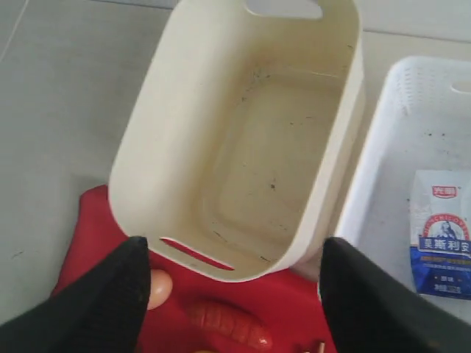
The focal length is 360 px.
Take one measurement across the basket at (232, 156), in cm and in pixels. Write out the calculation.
Physical span ~ 19.8 cm
Edges: (139, 96), (347, 158)
Apparent span = sqrt((347 - 139)**2 + (158 - 96)**2) = 217 px
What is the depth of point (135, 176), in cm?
33.9
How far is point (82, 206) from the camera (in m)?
0.481
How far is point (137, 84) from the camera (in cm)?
52.6
